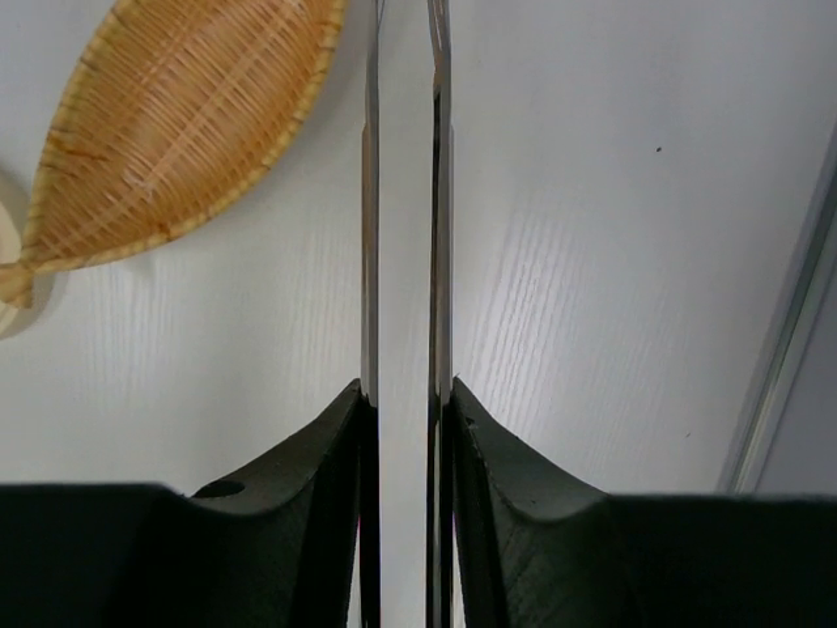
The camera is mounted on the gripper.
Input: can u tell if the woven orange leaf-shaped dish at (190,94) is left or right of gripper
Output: Left
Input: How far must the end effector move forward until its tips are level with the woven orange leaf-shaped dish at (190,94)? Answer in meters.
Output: 0.191 m
